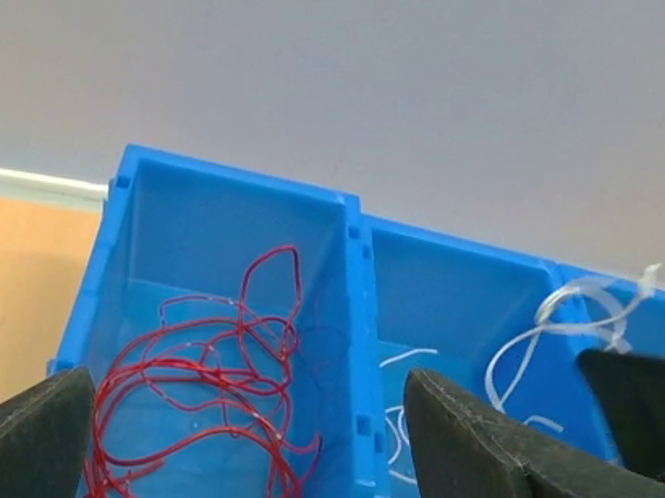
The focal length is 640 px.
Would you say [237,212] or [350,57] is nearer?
[237,212]

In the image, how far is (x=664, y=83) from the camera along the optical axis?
0.525m

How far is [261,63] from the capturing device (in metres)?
0.475

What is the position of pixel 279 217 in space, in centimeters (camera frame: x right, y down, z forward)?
(-3.5, -2.0, 41.4)

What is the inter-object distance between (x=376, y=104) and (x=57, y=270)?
27.4 cm

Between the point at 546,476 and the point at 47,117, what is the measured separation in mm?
491

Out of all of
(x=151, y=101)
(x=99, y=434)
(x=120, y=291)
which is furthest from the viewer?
(x=151, y=101)

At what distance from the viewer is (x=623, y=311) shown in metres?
0.469

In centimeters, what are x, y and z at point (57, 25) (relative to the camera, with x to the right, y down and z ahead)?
(-19.0, -15.4, 43.6)

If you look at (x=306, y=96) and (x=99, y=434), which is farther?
(x=306, y=96)

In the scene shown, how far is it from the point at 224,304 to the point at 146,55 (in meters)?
0.188

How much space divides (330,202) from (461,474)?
306mm

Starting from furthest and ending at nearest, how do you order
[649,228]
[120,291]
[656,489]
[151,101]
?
[649,228] → [151,101] → [120,291] → [656,489]

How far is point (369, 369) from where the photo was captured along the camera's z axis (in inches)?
12.87

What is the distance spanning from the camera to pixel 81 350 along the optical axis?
0.915 feet

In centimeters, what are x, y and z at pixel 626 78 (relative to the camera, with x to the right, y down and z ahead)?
(22.4, -12.9, 51.9)

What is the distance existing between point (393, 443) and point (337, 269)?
5.43 inches

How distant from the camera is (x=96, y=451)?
34.6 cm

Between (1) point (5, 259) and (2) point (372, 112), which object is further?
(2) point (372, 112)

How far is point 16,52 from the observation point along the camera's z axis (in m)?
0.446

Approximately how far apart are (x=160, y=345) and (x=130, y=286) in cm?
4.8

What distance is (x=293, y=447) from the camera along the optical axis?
394mm

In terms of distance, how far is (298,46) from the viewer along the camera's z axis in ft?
1.537
